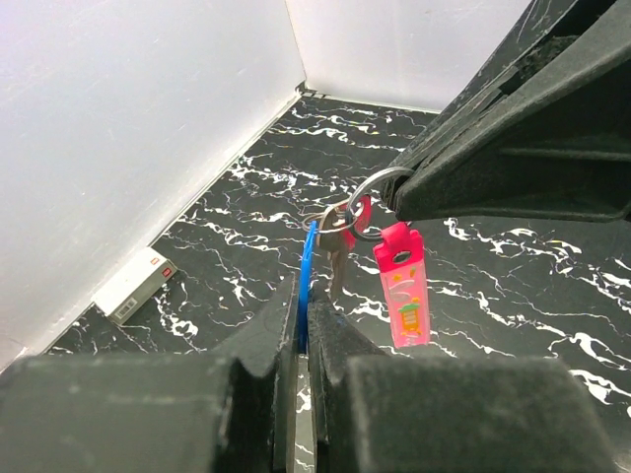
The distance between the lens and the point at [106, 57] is 550 mm.
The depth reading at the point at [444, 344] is 419 mm.
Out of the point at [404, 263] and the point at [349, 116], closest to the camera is the point at [404, 263].
